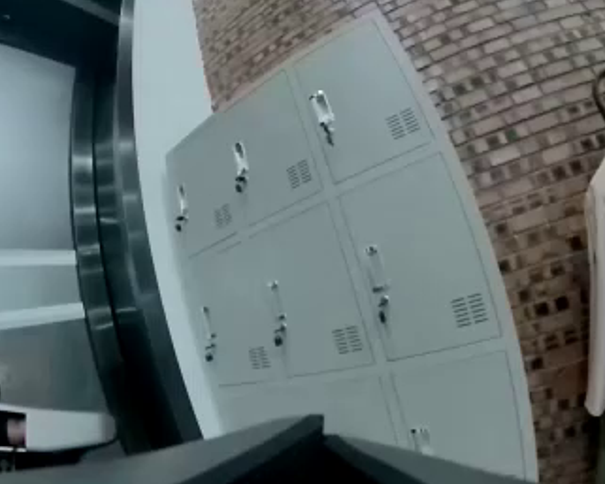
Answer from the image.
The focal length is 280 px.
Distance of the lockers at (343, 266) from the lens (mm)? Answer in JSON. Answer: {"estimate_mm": 675}
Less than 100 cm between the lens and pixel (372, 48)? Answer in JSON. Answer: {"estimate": true}
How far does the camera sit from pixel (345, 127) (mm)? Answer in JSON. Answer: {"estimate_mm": 699}
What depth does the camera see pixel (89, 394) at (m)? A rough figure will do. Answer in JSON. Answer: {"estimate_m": 0.73}
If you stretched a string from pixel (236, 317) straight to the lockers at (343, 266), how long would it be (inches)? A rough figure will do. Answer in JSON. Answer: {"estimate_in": 15}
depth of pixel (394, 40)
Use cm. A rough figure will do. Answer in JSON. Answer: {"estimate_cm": 65}
